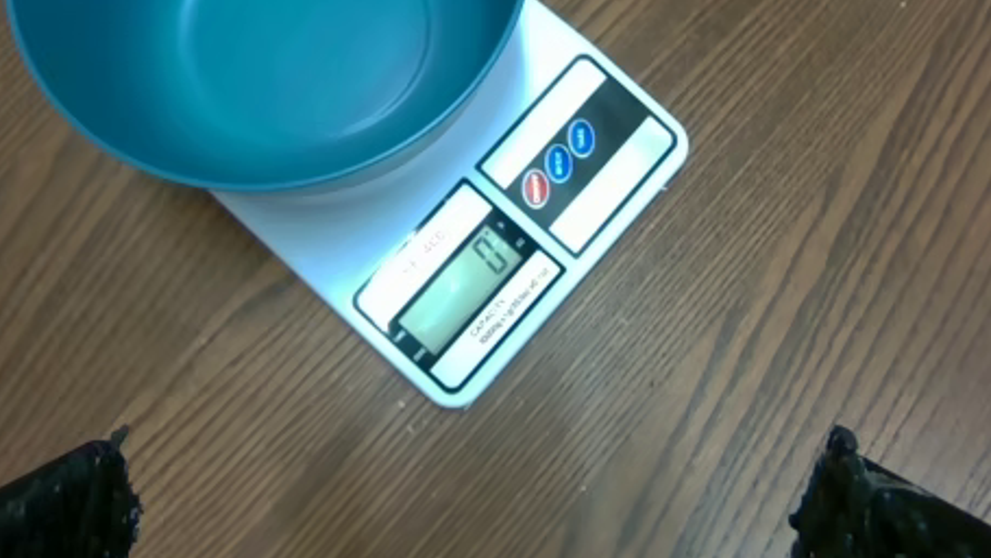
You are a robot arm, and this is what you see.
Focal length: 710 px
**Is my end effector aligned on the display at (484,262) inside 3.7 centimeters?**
Nope

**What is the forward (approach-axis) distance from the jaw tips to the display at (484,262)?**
17.9 centimeters

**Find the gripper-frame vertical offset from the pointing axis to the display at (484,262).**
Down by 6.4 centimeters

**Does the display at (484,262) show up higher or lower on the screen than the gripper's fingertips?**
Higher

